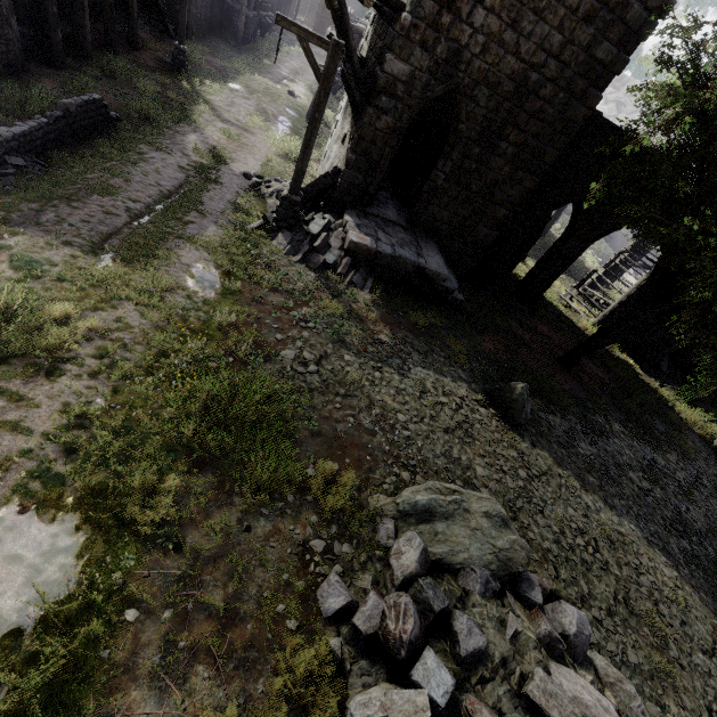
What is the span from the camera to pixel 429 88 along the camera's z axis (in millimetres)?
9930

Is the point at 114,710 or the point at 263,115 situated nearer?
the point at 114,710

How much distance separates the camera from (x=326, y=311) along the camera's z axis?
8.73m

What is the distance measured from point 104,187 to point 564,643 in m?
12.2

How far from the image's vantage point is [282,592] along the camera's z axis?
13.7 feet

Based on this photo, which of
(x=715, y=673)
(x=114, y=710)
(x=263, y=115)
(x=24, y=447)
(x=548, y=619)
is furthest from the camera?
(x=263, y=115)

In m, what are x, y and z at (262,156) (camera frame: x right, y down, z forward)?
(-3.92, -8.25, 14.93)

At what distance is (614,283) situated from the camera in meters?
29.3

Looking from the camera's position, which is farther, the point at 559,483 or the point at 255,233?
the point at 255,233

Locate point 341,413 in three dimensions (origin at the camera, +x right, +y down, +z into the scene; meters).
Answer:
(-0.31, 1.00, 6.65)

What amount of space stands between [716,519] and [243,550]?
1327 centimetres

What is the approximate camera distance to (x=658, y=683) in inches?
219

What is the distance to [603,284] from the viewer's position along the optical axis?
2614 cm

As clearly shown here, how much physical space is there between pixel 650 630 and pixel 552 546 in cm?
198

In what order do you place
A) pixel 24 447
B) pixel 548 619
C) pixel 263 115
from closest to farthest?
pixel 24 447
pixel 548 619
pixel 263 115

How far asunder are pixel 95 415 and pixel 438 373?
6.99 meters

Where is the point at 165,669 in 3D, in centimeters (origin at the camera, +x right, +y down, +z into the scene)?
(-177, 286, 333)

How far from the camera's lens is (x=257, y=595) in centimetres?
405

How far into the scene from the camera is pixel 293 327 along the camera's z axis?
793 cm

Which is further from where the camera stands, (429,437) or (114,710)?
(429,437)

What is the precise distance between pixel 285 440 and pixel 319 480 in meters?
0.77

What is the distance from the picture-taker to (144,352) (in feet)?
18.7

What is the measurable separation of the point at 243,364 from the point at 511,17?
10.6 m
